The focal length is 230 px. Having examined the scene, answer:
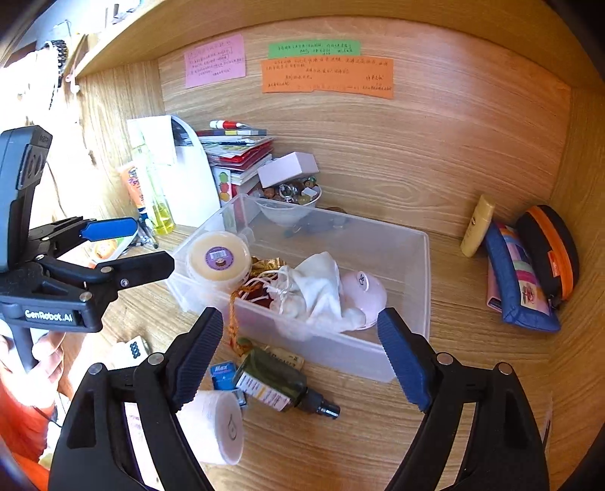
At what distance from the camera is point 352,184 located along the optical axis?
0.373 metres

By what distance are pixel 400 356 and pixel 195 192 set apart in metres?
0.359

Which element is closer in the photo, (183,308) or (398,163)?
(183,308)

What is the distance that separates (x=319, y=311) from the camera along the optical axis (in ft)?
0.604

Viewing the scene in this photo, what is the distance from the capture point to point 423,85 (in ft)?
0.753

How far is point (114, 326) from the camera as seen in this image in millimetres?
233

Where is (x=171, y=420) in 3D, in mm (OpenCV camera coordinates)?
(-34, 45, 43)

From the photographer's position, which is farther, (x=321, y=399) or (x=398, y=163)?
(x=398, y=163)

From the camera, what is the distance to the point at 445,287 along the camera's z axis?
0.271 meters

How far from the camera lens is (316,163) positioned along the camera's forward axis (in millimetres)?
375

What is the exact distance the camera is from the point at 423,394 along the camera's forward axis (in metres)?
0.057

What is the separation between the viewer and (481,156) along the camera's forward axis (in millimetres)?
251

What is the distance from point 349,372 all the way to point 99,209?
489mm

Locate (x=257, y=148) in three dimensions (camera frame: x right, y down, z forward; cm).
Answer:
(-6.3, -15.6, 32.7)

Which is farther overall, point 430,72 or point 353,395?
point 430,72

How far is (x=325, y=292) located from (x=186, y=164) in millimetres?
282

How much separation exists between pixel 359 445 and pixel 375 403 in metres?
0.044
